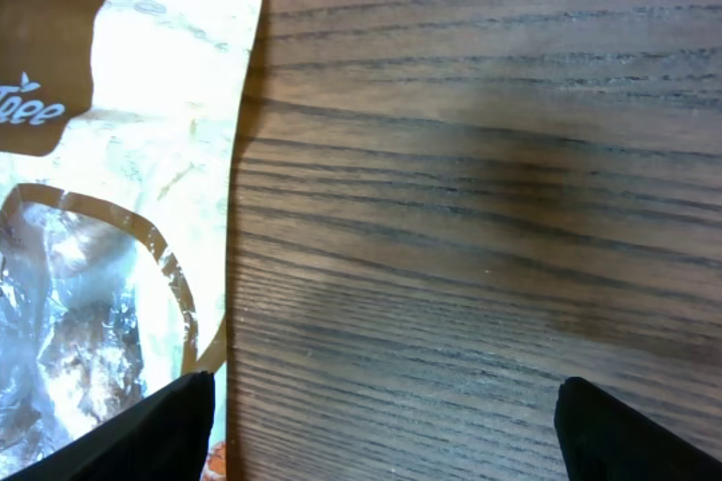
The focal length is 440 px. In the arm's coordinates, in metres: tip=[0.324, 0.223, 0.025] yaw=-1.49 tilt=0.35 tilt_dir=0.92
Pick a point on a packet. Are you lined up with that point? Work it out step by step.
Packet: pixel (104, 79)
Spot straight below the gripper: (417, 338)
Gap right in the picture ~ -0.105 m
Gap up in the picture ~ 0.076 m
Picture right, in the arm's axes = (cos(yaw), sin(yaw)) = (cos(-1.49), sin(-1.49)) = (0.081, -0.997)
Picture up, in the arm's axes = (-sin(yaw), cos(yaw)) = (0.997, 0.081)
Move = gap right * picture right + gap up * picture up = -0.105 * (0.081, -0.997) + 0.076 * (0.997, 0.081) = (0.067, 0.111) m
Goal = tip + move = (0.324, 0.223) + (0.067, 0.111) = (0.391, 0.334) m
Distance to move = sqrt(0.067**2 + 0.111**2) = 0.130 m
Lined up (within 0.02 m)? 0.130 >= 0.02, so no
